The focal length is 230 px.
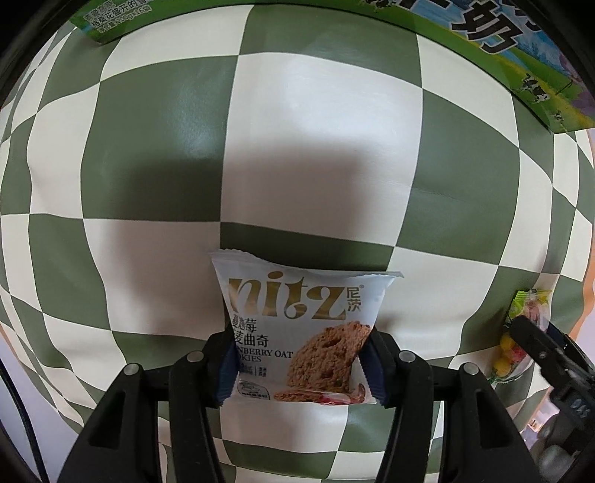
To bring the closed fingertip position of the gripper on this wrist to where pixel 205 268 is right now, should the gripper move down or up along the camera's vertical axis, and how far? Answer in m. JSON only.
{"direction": "up", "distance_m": 0.027}

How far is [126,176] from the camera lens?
8.0 centimetres

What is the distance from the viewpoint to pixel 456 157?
0.084 meters

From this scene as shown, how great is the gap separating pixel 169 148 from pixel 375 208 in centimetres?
9.4

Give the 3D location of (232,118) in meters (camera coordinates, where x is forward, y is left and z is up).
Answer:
(0.078, 0.027, 0.055)

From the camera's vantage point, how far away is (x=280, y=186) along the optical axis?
0.294ft

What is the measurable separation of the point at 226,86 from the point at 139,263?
0.095 metres

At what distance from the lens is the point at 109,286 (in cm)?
10.0

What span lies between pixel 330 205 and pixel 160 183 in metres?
0.076

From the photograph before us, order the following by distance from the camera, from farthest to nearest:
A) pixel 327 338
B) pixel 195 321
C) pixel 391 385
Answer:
pixel 195 321
pixel 327 338
pixel 391 385

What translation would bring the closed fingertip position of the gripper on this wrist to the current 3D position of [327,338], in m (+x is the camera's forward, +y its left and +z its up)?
(-0.044, -0.011, 0.000)

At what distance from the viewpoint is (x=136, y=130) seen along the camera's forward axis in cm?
7.3

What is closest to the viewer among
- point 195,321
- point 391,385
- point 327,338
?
point 391,385

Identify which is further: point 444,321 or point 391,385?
point 444,321

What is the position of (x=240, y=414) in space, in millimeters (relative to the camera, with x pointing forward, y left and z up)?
(120, 40, -108)

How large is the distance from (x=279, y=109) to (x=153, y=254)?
88 millimetres

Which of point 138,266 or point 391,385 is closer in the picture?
point 391,385

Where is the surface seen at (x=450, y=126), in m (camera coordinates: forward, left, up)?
(0.078, -0.072, 0.060)

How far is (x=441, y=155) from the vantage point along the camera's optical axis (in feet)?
0.278

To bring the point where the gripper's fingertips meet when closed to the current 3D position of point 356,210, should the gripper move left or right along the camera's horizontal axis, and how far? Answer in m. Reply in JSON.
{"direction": "right", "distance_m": 0.024}

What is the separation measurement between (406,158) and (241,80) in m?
0.078

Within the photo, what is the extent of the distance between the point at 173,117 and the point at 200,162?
0.087 ft

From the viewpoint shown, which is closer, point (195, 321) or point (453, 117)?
point (453, 117)

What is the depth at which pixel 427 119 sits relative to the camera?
0.078m

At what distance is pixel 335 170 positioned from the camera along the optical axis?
0.287 ft

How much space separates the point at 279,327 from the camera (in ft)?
0.284

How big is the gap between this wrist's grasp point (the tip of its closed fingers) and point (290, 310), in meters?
0.045
